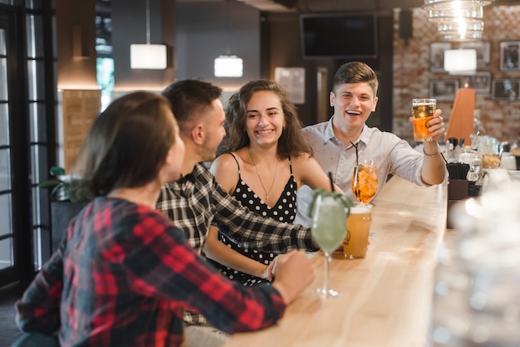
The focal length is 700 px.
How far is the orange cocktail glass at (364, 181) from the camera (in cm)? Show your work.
Opposite edges: (365, 160), (365, 204)
Real size ≈ 16.0 cm
Size in the image = 204 - 160 = 44 px
Depth = focal length * real size / size in the image = 700 * 16.0 / 44 = 254.5 cm
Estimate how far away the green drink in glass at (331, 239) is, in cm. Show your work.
Opposite edges: (330, 195), (326, 298)
Real size ≈ 25.1 cm
Size in the image = sqrt((330 - 326)^2 + (298 - 195)^2) = 103 px
Depth = focal length * real size / size in the image = 700 * 25.1 / 103 = 170.6 cm
